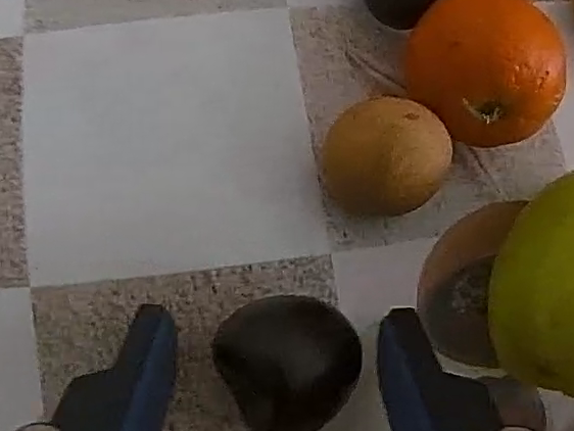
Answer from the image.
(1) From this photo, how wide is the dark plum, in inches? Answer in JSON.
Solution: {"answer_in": 1.0}
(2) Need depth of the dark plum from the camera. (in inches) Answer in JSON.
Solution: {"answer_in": 4.3}
